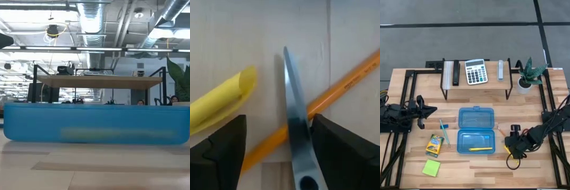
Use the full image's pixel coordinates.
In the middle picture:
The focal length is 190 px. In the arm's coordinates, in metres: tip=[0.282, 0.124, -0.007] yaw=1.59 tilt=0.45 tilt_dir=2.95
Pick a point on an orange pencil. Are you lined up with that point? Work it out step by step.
Orange pencil: at (351, 80)
Going straight down, the gripper lands at: (278, 122)
Error right in the image ≈ 0.047 m
Error up in the image ≈ 0.026 m
Image right, in the arm's axes = (cos(yaw), sin(yaw)) = (cos(1.59), sin(1.59)) = (-0.019, 1.000)
Image up, in the arm's axes = (-sin(yaw), cos(yaw)) = (-1.000, -0.019)
Move = error right × image right + error up × image up = 0.047 × (-0.019, 1.000) + 0.026 × (-1.000, -0.019) = (-0.027, 0.047) m
Goal = tip + move = (0.282, 0.124) + (-0.027, 0.047) = (0.255, 0.171) m
Distance to move = √((-0.027)² + 0.047²) = 0.054 m
Lined up (within 0.02 m)? 0.054 ≥ 0.02, so no
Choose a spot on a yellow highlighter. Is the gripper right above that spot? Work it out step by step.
Yellow highlighter: at (192, 122)
Going straight down, the gripper lands at: (278, 122)
Error right in the image ≈ -0.048 m
Error up in the image ≈ 0.001 m
Image right, in the arm's axes = (cos(yaw), sin(yaw)) = (cos(1.59), sin(1.59)) = (-0.019, 1.000)
Image up, in the arm's axes = (-sin(yaw), cos(yaw)) = (-1.000, -0.019)
Move = error right × image right + error up × image up = -0.048 × (-0.019, 1.000) + 0.001 × (-1.000, -0.019) = (0.000, -0.048) m
Goal = tip + move = (0.282, 0.124) + (0.000, -0.048) = (0.282, 0.076) m
Distance to move = √(0.000² + (-0.048)²) = 0.048 m
Lined up (within 0.02 m)? 0.048 ≥ 0.02, so no
